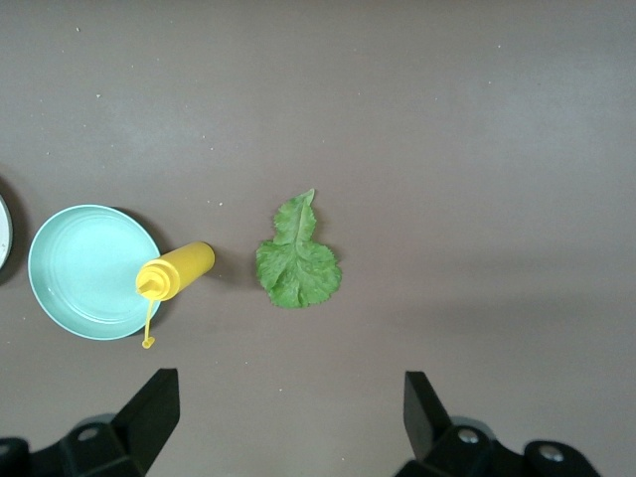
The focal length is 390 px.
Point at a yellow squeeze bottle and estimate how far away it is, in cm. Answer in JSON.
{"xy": [171, 272], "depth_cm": 41.5}
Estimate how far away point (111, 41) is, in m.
0.515
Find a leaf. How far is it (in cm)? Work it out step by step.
Location: (299, 272)
Endpoints: (278, 211), (309, 305)
Size in the image = sqrt((309 - 278)**2 + (305 - 211)**2) = 99 px
True size ~ 14.4 cm
Depth = focal length * true size / size in the image = 390 * 14.4 / 99 = 56.7 cm
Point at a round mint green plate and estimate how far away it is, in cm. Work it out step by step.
Location: (89, 252)
Endpoints: (77, 335), (103, 207)
Size in the image = sqrt((103 - 77)**2 + (335 - 207)**2) = 131 px
True size ~ 19.5 cm
Depth = focal length * true size / size in the image = 390 * 19.5 / 131 = 58.1 cm
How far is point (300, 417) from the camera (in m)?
0.594
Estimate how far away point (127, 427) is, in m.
0.112
